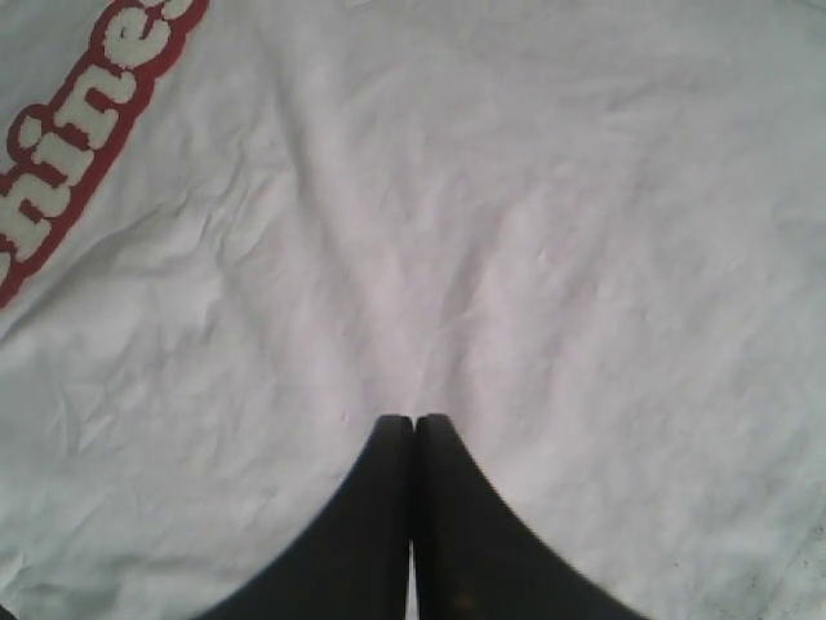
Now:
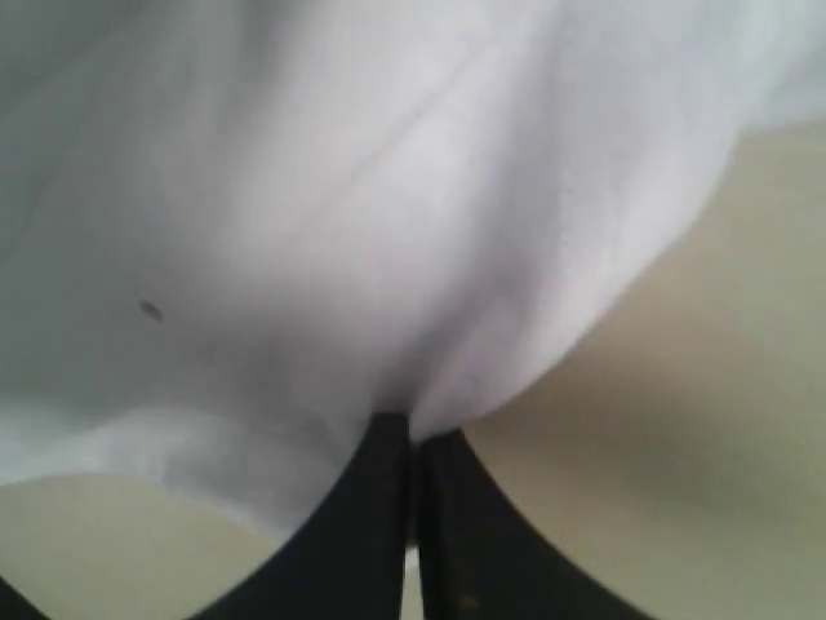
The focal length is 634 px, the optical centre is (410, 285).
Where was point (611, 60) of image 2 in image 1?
[572, 444]
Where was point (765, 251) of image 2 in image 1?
[623, 528]
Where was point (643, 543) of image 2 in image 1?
out of view
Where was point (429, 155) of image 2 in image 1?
[496, 462]
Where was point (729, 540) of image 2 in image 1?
out of view
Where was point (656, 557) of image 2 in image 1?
out of view
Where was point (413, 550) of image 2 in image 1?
on the gripper
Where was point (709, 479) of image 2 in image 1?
out of view
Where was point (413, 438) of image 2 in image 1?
on the gripper
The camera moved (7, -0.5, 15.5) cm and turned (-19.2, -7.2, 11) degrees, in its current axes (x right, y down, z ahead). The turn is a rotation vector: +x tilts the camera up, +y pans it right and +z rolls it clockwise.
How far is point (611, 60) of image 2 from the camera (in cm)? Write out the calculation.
Match in image 1: (572, 444)
Lens distortion: small
Without the rotation = (572, 444) rotated by (19.2, 7.2, -11) degrees = (664, 189)
Parallax in y = 189 - 60 = 129 px
Pixels from centre = 189 - 285 = -96 px
Depth = (focal length · move down - pixels from centre · move ahead) / parallax = (634 · (-0.5) - (-96) · 15.5) / 129 = (-317 - (-1488)) / 129 = 1171 / 129 = 9.1 cm
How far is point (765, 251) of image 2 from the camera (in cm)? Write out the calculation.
Match in image 1: (623, 528)
Lens distortion: small
Without the rotation = (623, 528) rotated by (19.2, 7.2, -11) degrees = (724, 261)
Parallax in x = 724 - 765 = -41 px
Pixels from centre = 724 - 410 = 314 px
Depth = (focal length · move right - pixels from centre · move ahead) / parallax = (634 · 7 - 314 · 15.5) / (-41) = (4438 - 4867) / (-41) = -429 / (-41) = 10.5 cm
